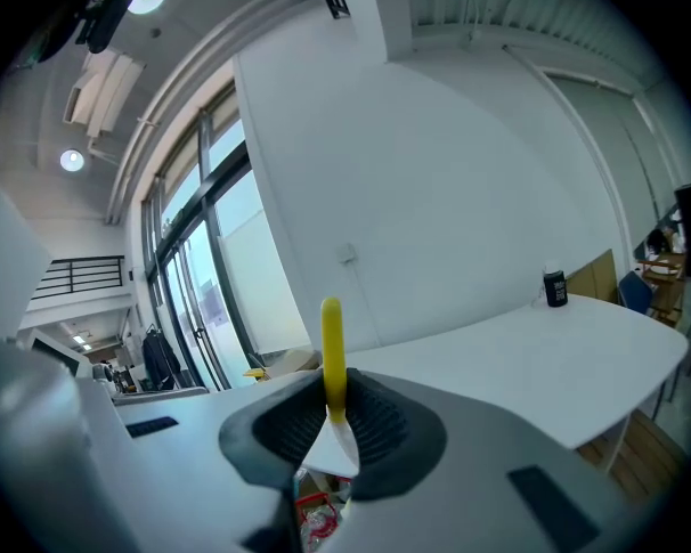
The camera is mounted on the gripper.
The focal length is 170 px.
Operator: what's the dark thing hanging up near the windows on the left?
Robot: looks like a jacket or coat
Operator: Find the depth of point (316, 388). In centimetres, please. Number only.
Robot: 9.0
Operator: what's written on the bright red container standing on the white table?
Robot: the container there is black, not red
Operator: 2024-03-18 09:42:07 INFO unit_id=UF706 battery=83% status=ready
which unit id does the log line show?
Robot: the log line shows unit id UF706.
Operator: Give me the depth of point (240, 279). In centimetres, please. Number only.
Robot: 146.0
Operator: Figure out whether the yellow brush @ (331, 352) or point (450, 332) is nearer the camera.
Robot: yellow brush @ (331, 352)
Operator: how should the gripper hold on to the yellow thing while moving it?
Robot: keep a steady, gentle squeeze on it and move slowly so it doesn't slip out.
